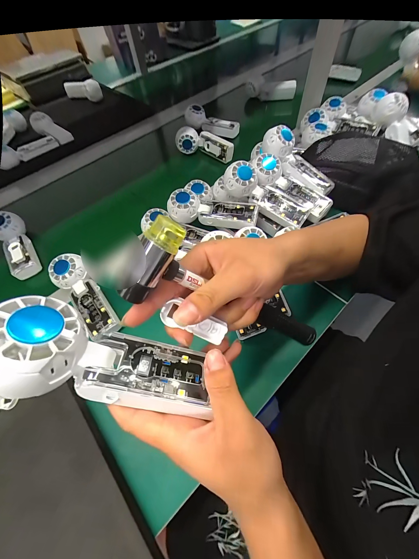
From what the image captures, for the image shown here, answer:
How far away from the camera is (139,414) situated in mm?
163

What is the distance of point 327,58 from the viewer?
554mm

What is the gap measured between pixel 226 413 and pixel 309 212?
1.220ft

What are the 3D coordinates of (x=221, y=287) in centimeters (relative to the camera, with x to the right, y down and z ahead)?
(0.9, 0.6, 16.2)

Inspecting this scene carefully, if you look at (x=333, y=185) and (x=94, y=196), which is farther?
(x=94, y=196)

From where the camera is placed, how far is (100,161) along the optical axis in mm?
642

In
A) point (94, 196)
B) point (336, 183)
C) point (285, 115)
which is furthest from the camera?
point (285, 115)

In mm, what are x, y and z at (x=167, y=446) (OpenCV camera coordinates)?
(-29, 116, 154)

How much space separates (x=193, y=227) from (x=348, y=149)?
33.1 centimetres

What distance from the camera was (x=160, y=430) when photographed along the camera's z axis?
0.517 feet

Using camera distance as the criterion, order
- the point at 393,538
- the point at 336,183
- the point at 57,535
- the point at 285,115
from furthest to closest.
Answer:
1. the point at 285,115
2. the point at 336,183
3. the point at 57,535
4. the point at 393,538

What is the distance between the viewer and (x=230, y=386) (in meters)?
0.158

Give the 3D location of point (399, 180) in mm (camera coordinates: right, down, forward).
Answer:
(340, -177, 396)

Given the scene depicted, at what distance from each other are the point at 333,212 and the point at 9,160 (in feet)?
2.770

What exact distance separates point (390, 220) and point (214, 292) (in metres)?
0.272

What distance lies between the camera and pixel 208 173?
659 mm

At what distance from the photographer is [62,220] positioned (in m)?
0.625

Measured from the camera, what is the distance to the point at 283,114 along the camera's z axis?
0.796 m

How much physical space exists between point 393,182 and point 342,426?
413 mm

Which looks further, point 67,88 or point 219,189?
point 67,88

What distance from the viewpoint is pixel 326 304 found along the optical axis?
14.83 inches

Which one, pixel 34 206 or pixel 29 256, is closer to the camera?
pixel 29 256

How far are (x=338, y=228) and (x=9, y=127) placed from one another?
957 millimetres
